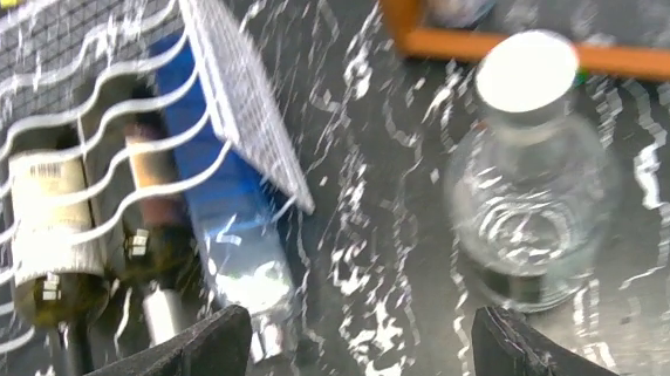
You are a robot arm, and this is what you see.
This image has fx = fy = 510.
Would you say the dark labelled bottle seen at <151, 241> is less than 9 inches from the gripper's fingertips?
[A] Yes
[B] No
Answer: B
How far laterally do the gripper fingers have to travel to be aligned with the wine bottle seen at <61, 285>?
[A] right: 11 inches
[B] left: 11 inches
Answer: B
would 4 inches of forward travel leave the gripper short of the wine bottle seen at <61, 285>
[A] No
[B] Yes
Answer: B
